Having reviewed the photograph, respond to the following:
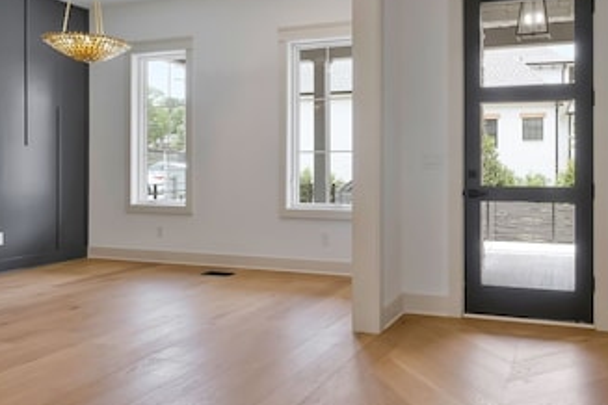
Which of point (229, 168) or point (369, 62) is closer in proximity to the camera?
point (369, 62)

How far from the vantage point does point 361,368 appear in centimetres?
287

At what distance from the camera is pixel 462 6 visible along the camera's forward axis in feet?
11.4

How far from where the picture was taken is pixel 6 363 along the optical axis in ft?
10.8

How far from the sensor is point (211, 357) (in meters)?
3.21

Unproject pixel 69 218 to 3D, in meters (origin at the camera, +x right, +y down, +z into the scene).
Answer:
(-2.56, 0.15, 6.61)

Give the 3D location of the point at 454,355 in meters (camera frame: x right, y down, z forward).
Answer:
(0.85, 0.85, 2.95)

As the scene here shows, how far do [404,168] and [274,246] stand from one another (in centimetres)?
225

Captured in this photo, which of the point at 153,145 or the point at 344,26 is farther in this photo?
the point at 153,145

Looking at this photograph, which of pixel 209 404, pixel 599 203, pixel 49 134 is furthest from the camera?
pixel 49 134

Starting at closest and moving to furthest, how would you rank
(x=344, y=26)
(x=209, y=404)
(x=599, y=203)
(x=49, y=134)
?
(x=209, y=404) < (x=599, y=203) < (x=344, y=26) < (x=49, y=134)

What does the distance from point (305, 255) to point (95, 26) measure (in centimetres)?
364

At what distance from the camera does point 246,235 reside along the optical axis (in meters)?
5.79

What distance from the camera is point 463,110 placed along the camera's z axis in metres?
3.51

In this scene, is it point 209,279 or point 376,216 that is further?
point 209,279

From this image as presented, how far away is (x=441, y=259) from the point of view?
366 cm

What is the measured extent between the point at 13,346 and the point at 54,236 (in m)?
3.08

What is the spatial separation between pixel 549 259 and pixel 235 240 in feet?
11.1

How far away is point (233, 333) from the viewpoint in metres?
3.63

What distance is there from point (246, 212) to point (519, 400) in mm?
3829

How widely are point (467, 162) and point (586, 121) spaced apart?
2.70ft

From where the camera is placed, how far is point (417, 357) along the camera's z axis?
2.95 meters

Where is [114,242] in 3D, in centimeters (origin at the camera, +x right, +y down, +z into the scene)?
(-209, 43, 662)
